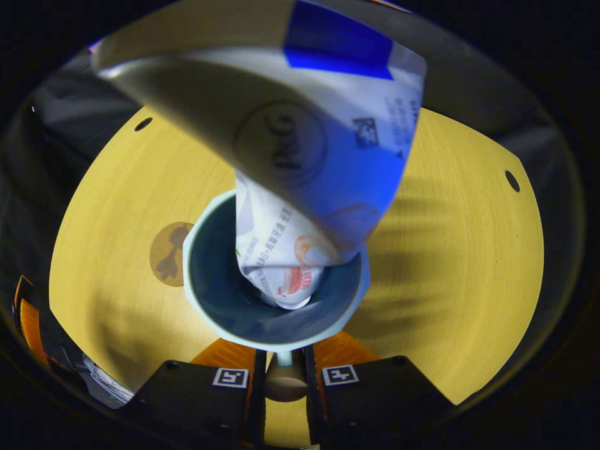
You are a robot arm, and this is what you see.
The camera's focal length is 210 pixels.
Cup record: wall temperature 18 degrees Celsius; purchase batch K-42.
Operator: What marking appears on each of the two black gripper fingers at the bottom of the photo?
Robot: Each finger bears a square black-and-white fiducial marker.
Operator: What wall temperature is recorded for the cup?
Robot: The recorded wall temperature of the cup is 18 degrees Celsius.
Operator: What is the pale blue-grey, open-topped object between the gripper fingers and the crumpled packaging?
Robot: A cup with a handle.
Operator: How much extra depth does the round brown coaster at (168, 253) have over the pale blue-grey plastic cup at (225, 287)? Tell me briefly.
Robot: Around 100 mm, I think.
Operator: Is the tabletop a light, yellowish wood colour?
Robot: Yes, it is.
